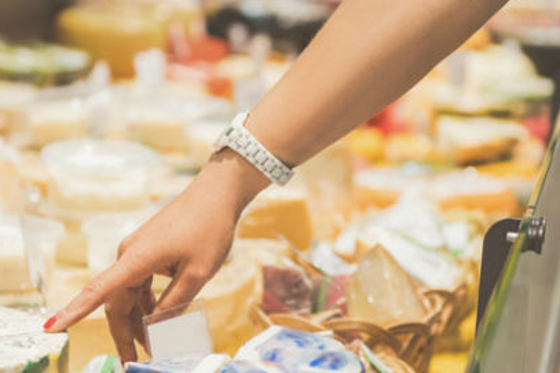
The estimated depth of the surface at <363, 64> from the camera is one hundred thirty-eight centimetres.
The estimated depth of the surface at <346, 70> from the camera is one hundred thirty-eight centimetres.
The estimated depth of the yellow cheese block located at <278, 218> from the camera is one hundred ninety-six centimetres.
The estimated depth of the silver wristwatch from the camera is one hundred thirty-nine centimetres.
The estimated depth of the surface at <54, 355> from the camera is one hundred thirty-two centimetres.
The estimated depth of the surface at <178, 302> from the camera is one hundred thirty-nine centimetres.
The real-world distance between the yellow cheese block located at <278, 218> and the surface at <346, 70> is approximately fifty-nine centimetres.
The estimated distance from the surface at <178, 302> to the silver wristwatch located at <253, 150> is twelve centimetres.
